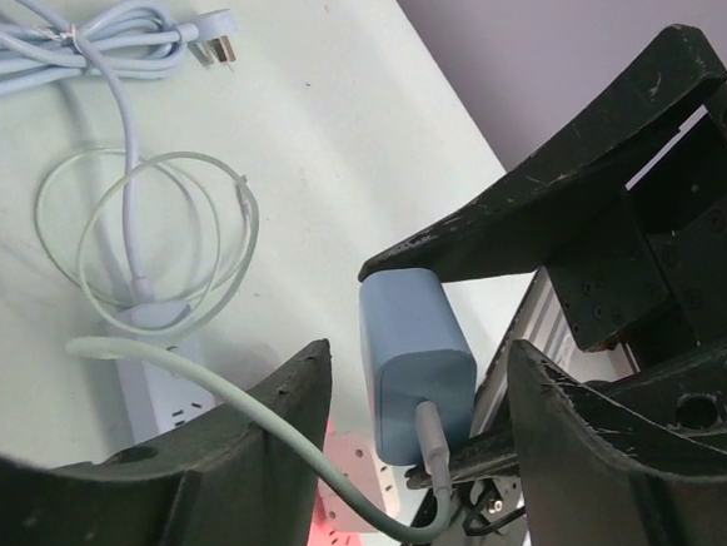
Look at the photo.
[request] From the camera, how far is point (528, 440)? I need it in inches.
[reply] Roughly 4.3 inches.
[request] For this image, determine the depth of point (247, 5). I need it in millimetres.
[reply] Roughly 470 millimetres.
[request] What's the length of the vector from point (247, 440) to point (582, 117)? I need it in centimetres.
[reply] Roughly 13.1 centimetres.
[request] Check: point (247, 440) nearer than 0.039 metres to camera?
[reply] No.
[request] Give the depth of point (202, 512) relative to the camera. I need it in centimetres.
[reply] Roughly 6.3 centimetres.
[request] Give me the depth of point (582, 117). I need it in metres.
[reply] Roughly 0.155 metres.
